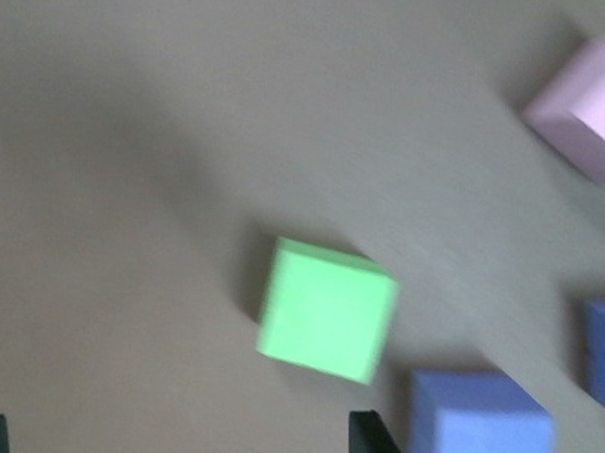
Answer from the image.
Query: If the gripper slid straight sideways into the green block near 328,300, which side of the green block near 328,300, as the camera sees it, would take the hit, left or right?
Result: left
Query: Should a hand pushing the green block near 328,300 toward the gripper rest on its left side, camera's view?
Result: no
